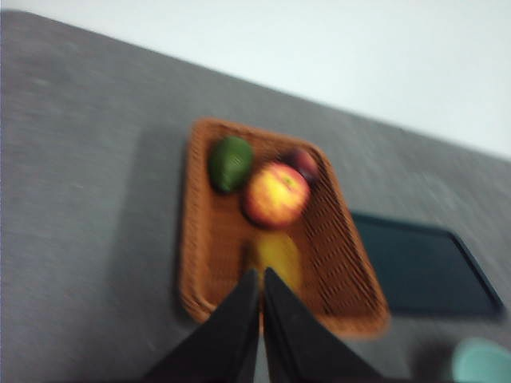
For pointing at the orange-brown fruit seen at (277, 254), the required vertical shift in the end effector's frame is down.
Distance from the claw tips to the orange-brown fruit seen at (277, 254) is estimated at 22.6 cm.
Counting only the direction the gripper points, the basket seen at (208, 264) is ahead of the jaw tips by 21.4 cm.
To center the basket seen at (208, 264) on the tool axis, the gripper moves 5.5 cm to the left and 12.7 cm down.
